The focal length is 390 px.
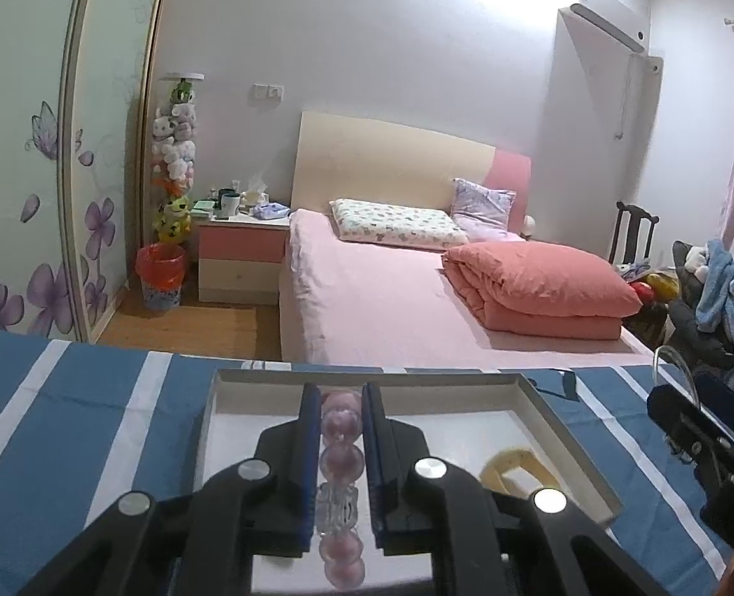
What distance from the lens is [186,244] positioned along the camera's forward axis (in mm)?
1922

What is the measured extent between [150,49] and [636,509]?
2433 mm

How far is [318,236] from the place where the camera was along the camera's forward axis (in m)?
1.795

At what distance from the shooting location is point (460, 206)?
7.237 ft

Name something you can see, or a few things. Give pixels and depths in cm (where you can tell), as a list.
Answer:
- white tray (441, 425): 36.7 cm
- pink bead bracelet (341, 459)

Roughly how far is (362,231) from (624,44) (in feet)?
8.518

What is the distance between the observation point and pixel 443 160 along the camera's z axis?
2165mm

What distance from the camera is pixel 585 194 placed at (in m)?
2.547

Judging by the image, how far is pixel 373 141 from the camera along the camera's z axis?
6.724 ft

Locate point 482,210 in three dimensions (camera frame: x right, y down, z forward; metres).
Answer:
(0.682, -0.514, 2.206)

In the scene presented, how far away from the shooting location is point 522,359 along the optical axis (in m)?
1.152

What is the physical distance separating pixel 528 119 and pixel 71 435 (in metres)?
2.703

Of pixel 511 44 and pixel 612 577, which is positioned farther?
pixel 511 44

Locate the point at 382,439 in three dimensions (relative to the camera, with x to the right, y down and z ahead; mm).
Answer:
(4, 34, 90)

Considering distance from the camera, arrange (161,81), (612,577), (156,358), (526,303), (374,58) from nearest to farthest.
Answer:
(612,577)
(156,358)
(526,303)
(161,81)
(374,58)

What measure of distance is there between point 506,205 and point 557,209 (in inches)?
23.68

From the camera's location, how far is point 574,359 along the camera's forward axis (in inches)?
47.45

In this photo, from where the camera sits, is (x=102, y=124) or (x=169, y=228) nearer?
(x=102, y=124)
